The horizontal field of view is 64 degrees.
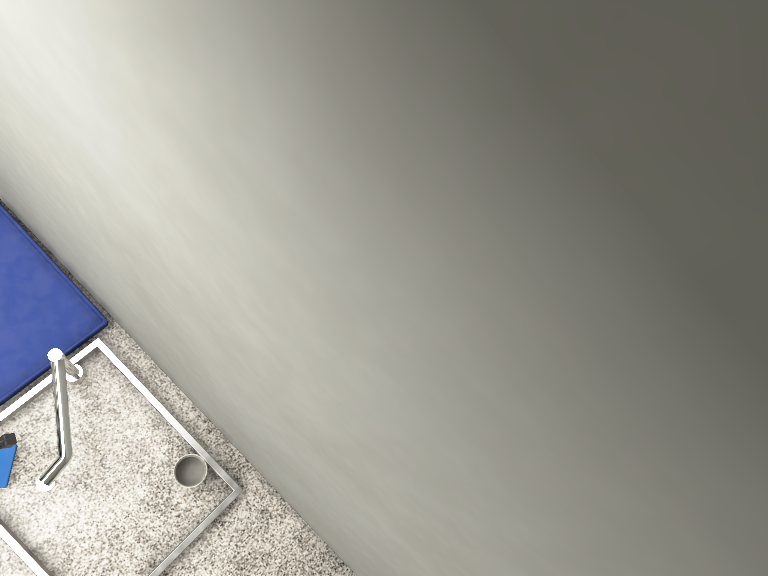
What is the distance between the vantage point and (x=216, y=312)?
710mm

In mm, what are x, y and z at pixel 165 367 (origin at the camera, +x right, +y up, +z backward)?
(-543, -198, -1522)

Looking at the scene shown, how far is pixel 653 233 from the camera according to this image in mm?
195

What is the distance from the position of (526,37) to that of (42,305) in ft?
5.476

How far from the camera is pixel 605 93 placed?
0.174 m

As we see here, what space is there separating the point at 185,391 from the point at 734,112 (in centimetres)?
156.7

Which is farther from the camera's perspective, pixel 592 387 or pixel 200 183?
pixel 200 183

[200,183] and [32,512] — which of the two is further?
[32,512]

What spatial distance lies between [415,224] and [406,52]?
8.9cm

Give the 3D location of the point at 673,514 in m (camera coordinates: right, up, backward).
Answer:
(0.141, -0.111, -0.299)

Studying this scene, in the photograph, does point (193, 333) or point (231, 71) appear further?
point (193, 333)

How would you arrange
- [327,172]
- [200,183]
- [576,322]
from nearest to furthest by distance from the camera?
[576,322] → [327,172] → [200,183]

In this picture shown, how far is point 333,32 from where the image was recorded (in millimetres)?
239

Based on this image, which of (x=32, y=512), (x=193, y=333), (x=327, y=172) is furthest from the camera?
(x=32, y=512)

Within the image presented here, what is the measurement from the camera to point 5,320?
153.4cm

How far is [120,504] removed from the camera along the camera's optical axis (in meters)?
1.501

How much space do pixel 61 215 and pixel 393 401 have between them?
834mm

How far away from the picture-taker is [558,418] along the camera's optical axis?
0.316 metres

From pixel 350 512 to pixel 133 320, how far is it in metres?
0.668

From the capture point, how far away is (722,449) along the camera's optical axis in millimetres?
241

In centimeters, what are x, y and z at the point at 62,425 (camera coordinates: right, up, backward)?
(-67.9, -29.0, -129.3)

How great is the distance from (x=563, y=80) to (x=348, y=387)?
39.8cm

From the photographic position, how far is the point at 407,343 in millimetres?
387
